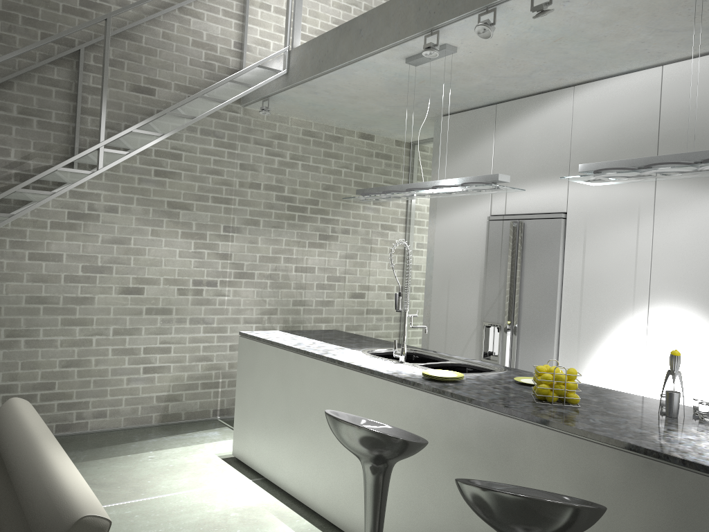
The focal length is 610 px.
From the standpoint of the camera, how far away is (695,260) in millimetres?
3839

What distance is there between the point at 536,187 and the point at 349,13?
3083 millimetres

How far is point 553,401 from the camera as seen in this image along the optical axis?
2.73 meters

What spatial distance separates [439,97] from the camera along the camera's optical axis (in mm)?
5194

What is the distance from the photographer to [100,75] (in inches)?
202

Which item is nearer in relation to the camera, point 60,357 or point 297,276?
point 60,357

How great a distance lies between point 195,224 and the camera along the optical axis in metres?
5.66

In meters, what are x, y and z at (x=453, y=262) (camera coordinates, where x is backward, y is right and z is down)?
(-5.56, 0.90, -0.03)

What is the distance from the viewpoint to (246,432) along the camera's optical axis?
4569 mm

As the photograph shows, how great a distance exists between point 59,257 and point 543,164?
13.0 ft

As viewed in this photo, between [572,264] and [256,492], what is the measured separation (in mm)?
2768

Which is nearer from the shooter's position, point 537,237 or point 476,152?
point 537,237

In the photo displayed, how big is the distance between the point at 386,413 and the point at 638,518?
140 cm

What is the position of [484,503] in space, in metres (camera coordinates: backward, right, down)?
(-1.80, 0.38, 0.70)

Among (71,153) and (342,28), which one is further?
(71,153)

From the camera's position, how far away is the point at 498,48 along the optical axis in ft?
13.1

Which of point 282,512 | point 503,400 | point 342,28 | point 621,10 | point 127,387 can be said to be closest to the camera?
point 503,400

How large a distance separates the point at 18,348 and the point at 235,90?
2.70 m

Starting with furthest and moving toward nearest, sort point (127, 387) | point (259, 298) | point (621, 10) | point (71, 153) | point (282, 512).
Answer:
point (259, 298)
point (127, 387)
point (71, 153)
point (282, 512)
point (621, 10)

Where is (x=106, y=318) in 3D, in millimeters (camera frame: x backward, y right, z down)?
(-5234, -2116, 452)

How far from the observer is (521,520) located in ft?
5.73

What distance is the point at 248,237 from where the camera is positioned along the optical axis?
19.6ft

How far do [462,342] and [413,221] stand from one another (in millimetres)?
2021
